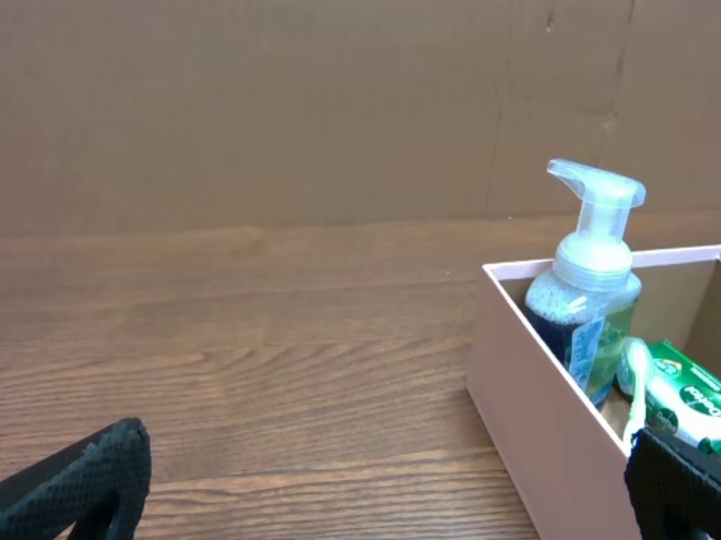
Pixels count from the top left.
| the spot at pixel 631,465 depth | 92 millimeters |
| estimated depth of the spot at pixel 126,245 | 579 millimeters |
| estimated depth of the spot at pixel 586,405 | 201 millimeters |
| range to the spot at pixel 458,143 | 590 millimeters |
| the spot at pixel 143,249 depth from viewpoint | 566 millimeters |
| distance camera to the spot at pixel 358,308 | 456 millimeters |
| line length the spot at pixel 631,465 to the spot at pixel 458,143 | 539 millimeters |
| the spot at pixel 586,405 → the spot at pixel 126,245 length | 532 millimeters |
